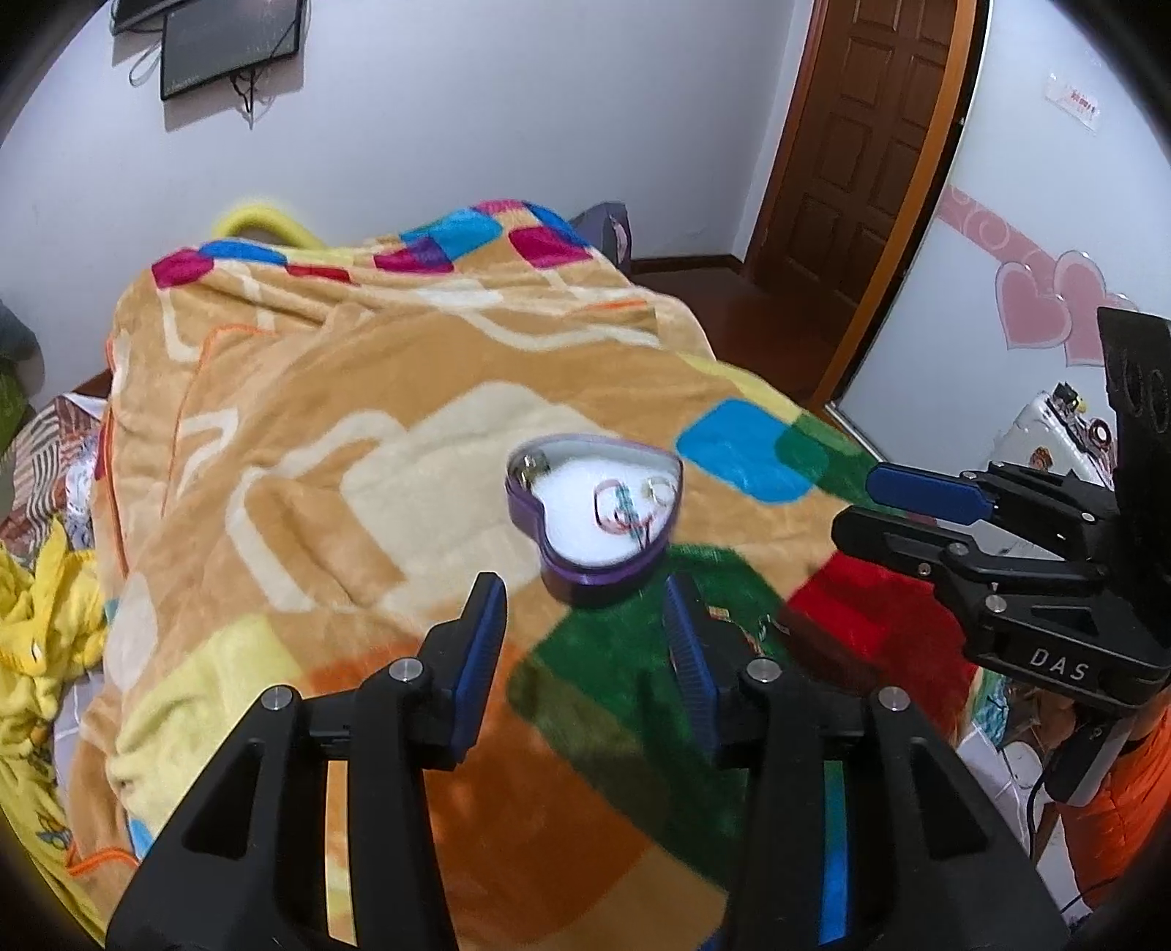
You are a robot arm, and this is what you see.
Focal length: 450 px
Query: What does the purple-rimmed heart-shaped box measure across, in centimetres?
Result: It measures about 9.2 centimetres.
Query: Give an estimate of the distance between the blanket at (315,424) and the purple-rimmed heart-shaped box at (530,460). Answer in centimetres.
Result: Close to 16.3 centimetres.
